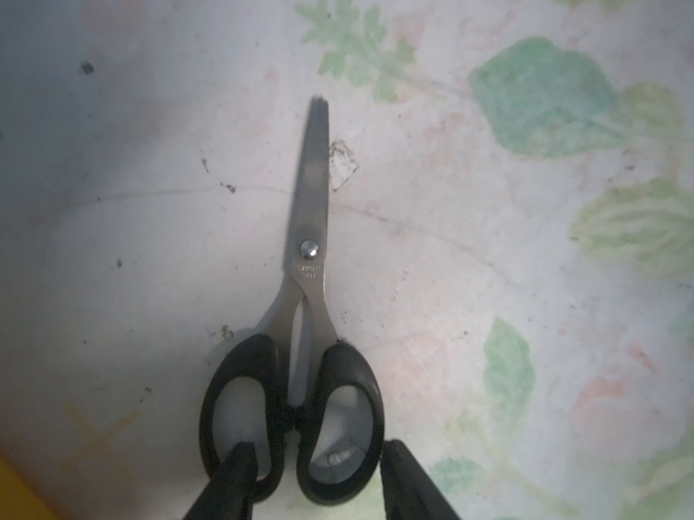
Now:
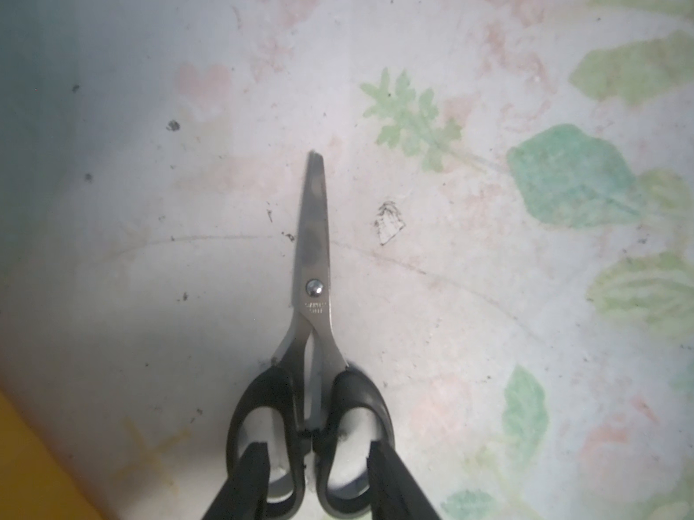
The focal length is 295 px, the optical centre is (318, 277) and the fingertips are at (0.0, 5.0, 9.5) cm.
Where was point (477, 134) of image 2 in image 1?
[433, 55]
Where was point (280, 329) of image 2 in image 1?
[232, 293]
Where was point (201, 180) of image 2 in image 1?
[124, 129]
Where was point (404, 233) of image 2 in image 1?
[358, 175]
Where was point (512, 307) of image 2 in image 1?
[487, 252]
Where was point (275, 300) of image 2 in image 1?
[220, 260]
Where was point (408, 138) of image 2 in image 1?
[355, 65]
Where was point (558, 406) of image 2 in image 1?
[545, 360]
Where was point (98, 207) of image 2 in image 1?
[12, 168]
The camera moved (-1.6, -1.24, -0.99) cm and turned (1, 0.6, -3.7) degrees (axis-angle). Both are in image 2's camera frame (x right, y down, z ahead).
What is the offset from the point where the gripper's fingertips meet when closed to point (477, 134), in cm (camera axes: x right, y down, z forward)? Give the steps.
Match in image 1: (433, 55)
Lens distortion: small
Without the rotation = (433, 55) rotated by (-1, -0.6, 3.7) degrees = (442, 71)
Parallax in y = 71 - 134 = -63 px
Pixels from centre = 71 - 277 = -206 px
Depth = (focal length * move down - pixels from centre * move ahead) / parallax = (295 * (-1.24) - (-206) * (-0.99)) / (-63) = (-365.8 - 203.94) / (-63) = -569.74 / (-63) = 9.0 cm
Right of the camera ~ 4.9 cm
Down from the camera ~ -4.1 cm
Offset = (right, down, depth) - fingertips = (4.9, -4.1, 9.0) - (0.0, 5.0, 9.5) = (4.9, -9.1, -0.5) cm
Between the fingers? no
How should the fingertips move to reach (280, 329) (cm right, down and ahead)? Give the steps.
Match in image 1: (232, 293)
Lens distortion: small
Without the rotation = (232, 293) rotated by (-1, -0.6, 3.7) degrees = (228, 293)
Parallax in x = 228 - 280 = -52 px
Pixels from centre = 228 - 318 = -90 px
Depth = (focal length * move right - pixels from centre * move ahead) / parallax = (295 * (-1.6) - (-90) * (-0.99)) / (-52) = (-472 - 89.1) / (-52) = -561.1 / (-52) = 10.8 cm
Right of the camera = (x - centre x) * depth / focal length = (280 - 318) * 10.8 / 295 = -1.4 cm
Down from the camera = (y - centre y) * depth / focal length = (329 - 277) * 10.8 / 295 = 1.9 cm
Offset = (right, down, depth) - fingertips = (-1.4, 1.9, 10.8) - (0.0, 5.0, 9.5) = (-1.4, -3.1, 1.3) cm
Between the fingers? no
